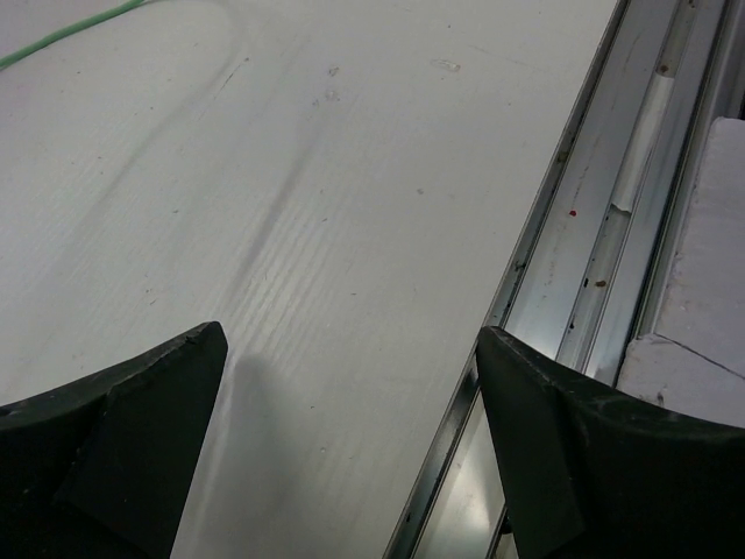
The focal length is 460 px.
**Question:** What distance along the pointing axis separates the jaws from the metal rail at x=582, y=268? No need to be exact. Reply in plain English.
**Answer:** Measured along the approach axis, the fingertips are short of the metal rail at x=582, y=268 by 0.02 m.

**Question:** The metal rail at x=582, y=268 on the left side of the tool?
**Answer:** no

